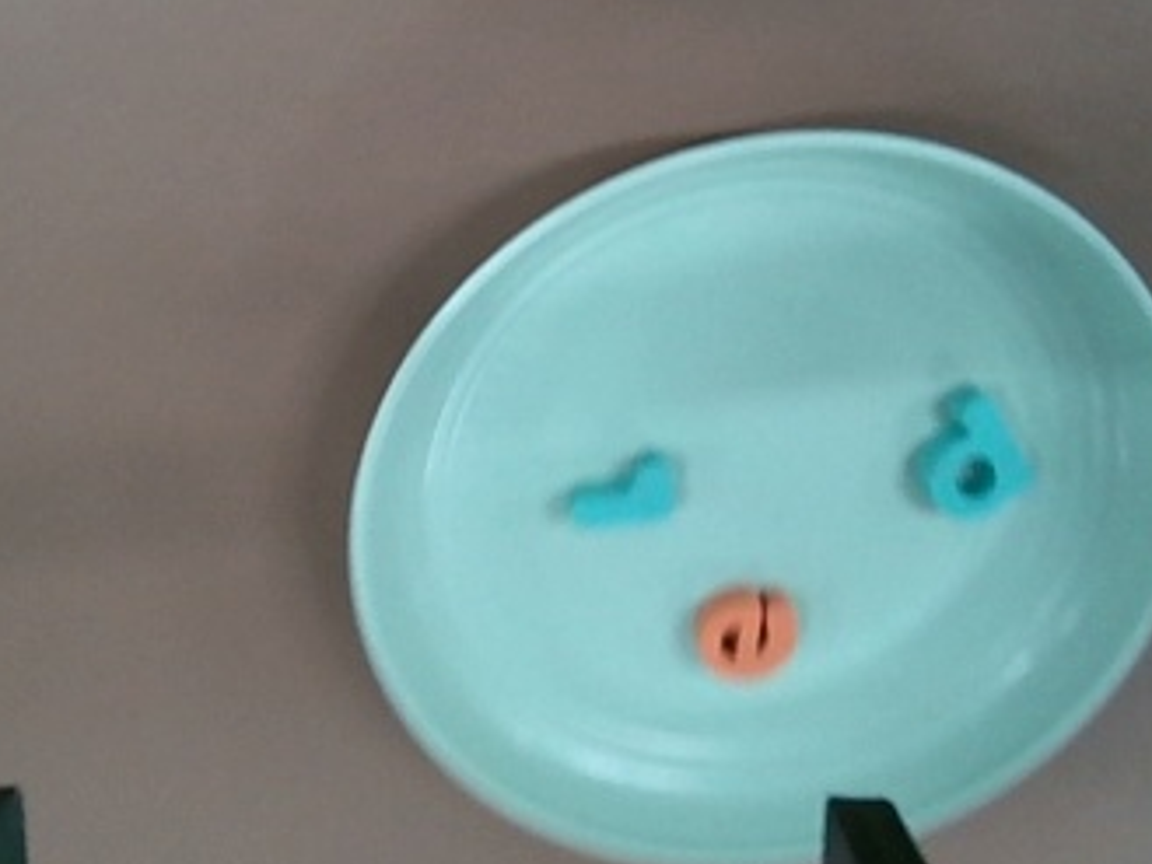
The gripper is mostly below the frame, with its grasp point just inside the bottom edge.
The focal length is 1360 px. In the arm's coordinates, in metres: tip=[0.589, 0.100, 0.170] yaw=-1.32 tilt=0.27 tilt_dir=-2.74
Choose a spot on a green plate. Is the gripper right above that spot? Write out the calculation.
Green plate: pixel (800, 278)
Spot straight below the gripper: (442, 363)
Offset right in the picture: about 0.082 m
Offset up in the picture: about 0.012 m
Picture right, in the arm's axes = (cos(yaw), sin(yaw)) = (cos(-1.32), sin(-1.32)) = (0.248, -0.969)
Picture up, in the arm's axes = (-sin(yaw), cos(yaw)) = (0.969, 0.248)
Move = offset right * picture right + offset up * picture up = 0.082 * (0.248, -0.969) + 0.012 * (0.969, 0.248) = (0.032, -0.076) m
Goal = tip + move = (0.589, 0.100) + (0.032, -0.076) = (0.621, 0.024) m
Distance to move = sqrt(0.032^2 + (-0.076)^2) = 0.082 m
Lined up (within 0.02 m)? 0.082 >= 0.02, so no
